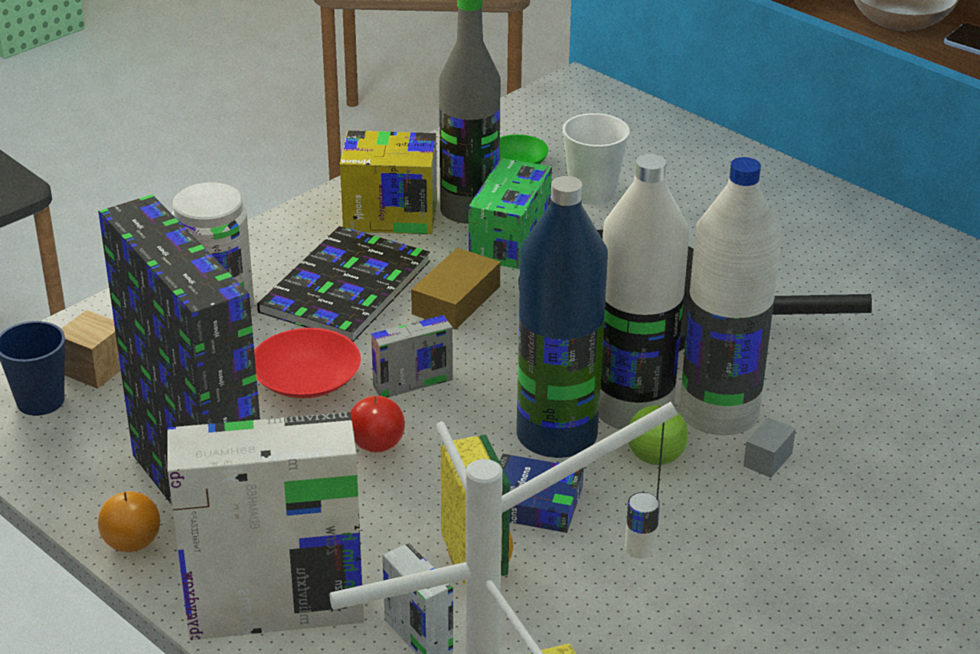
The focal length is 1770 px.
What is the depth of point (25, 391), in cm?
189.6
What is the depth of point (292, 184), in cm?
383.8
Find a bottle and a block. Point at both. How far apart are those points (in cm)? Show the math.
Bottle: at (642, 295), depth ≈ 180.4 cm
Block: at (91, 349), depth ≈ 192.9 cm
Difference across the image ≈ 59.4 cm
Depth difference = 192.9 − 180.4 = 12.5 cm
Distance = √(difference across the image² + depth difference²) = √(59.4² + 12.5²) = 60.7 cm
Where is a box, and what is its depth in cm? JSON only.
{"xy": [174, 331], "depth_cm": 161.0}
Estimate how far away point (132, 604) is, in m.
1.689
